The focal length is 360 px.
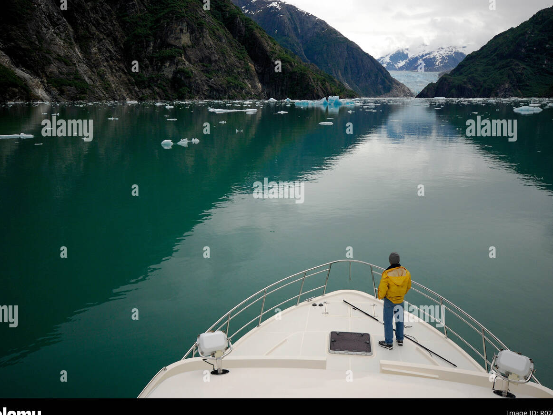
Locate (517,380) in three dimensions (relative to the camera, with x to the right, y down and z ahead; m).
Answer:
(4.06, 2.91, 5.92)

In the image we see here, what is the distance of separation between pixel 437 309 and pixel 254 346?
281 inches

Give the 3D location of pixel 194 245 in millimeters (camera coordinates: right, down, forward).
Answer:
(-3989, 1836, 17373)

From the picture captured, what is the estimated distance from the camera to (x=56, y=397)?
8.58 m

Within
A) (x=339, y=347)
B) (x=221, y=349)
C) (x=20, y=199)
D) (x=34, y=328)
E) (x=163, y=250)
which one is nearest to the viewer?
(x=221, y=349)

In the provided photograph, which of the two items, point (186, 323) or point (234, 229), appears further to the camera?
point (234, 229)

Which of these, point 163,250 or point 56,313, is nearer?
point 56,313

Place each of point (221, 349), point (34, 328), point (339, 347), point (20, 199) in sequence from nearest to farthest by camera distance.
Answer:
1. point (221, 349)
2. point (339, 347)
3. point (34, 328)
4. point (20, 199)

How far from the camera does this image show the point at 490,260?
15697mm

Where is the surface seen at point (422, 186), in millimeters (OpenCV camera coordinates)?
(11581, -1698, 28304)

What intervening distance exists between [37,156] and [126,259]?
95.3ft

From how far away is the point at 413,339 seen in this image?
9099 mm

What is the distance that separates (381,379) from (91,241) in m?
15.5

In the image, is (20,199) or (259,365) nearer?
(259,365)

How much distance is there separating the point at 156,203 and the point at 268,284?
42.0 feet

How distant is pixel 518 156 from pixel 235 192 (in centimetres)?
3368

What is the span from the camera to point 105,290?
1320cm

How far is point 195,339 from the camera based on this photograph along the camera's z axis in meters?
10.8

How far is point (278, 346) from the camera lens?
8.96 m

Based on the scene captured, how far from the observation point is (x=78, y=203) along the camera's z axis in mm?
23226

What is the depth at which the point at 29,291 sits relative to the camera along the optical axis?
13.0 meters

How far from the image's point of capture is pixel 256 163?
36.2 meters

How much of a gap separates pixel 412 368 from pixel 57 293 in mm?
12136
